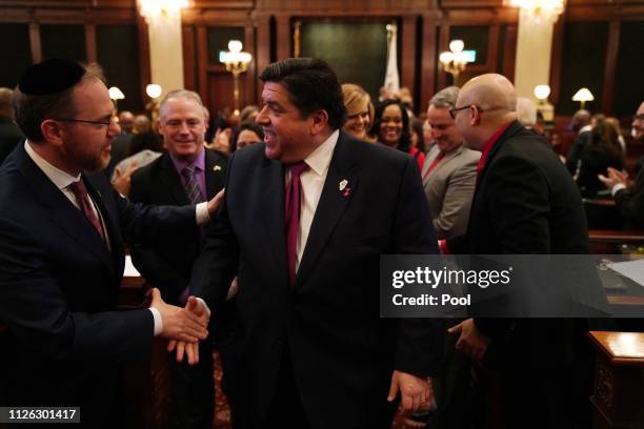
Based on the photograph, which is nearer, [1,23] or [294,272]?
[294,272]

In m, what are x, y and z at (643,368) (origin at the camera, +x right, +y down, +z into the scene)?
(1.00, 0.48, 1.69)

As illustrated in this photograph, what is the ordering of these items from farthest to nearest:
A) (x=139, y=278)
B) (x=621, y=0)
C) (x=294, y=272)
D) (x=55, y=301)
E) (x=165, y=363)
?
1. (x=621, y=0)
2. (x=165, y=363)
3. (x=139, y=278)
4. (x=294, y=272)
5. (x=55, y=301)

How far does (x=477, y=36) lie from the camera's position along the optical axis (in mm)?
11914

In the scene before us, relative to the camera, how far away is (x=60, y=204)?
1594mm

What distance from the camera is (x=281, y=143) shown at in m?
1.77

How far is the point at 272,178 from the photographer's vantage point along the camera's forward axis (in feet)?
6.04

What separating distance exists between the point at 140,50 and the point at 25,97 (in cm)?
1135

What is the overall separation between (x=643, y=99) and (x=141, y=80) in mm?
10697

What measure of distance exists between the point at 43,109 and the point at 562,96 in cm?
1221

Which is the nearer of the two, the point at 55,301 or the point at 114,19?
the point at 55,301

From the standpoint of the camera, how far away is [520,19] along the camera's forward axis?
1167 cm

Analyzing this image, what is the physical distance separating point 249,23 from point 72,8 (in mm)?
3856

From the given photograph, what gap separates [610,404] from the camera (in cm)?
176

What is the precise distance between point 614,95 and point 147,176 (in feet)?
37.3

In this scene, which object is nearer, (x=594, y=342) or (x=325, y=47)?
(x=594, y=342)

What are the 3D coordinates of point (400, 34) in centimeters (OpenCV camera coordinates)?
(171, -394, 1188)

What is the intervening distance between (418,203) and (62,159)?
1.10 meters

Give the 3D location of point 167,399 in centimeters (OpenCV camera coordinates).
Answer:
(-82, 99, 290)

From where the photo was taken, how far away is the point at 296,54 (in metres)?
11.9

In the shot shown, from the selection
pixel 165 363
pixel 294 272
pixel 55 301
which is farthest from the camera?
pixel 165 363

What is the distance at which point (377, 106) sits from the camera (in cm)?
375

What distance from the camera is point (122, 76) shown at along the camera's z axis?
12172mm
